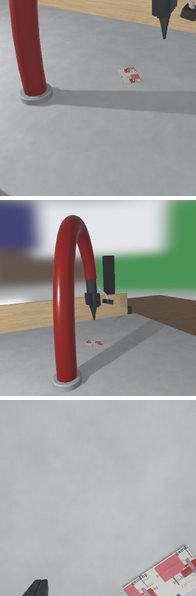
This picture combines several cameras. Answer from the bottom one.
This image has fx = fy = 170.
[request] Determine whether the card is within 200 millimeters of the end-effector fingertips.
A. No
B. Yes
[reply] B. Yes
